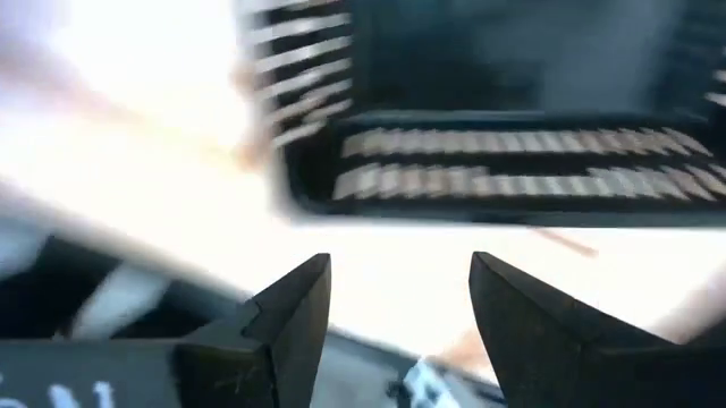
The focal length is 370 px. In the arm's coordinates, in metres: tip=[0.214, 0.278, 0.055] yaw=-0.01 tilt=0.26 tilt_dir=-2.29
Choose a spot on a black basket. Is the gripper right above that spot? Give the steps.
Black basket: at (492, 111)
Spot straight below the gripper: (414, 169)
Gap right in the image ≈ 0.030 m
Gap up in the image ≈ 0.028 m
Image right, in the arm's axes = (cos(yaw), sin(yaw)) = (cos(-0.01), sin(-0.01)) = (1.000, -0.010)
Image up, in the arm's axes = (-sin(yaw), cos(yaw)) = (0.010, 1.000)
Move = gap right * image right + gap up * image up = 0.030 * (1.000, -0.010) + 0.028 * (0.010, 1.000) = (0.030, 0.028) m
Target = tip + move = (0.214, 0.278) + (0.030, 0.028) = (0.244, 0.306) m
Distance to move = sqrt(0.030^2 + 0.028^2) = 0.041 m
Lined up (within 0.02 m)? 0.041 >= 0.02, so no
